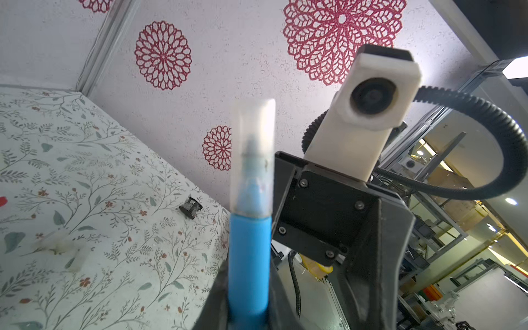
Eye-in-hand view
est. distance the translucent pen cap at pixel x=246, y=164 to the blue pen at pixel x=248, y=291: 4.2 centimeters
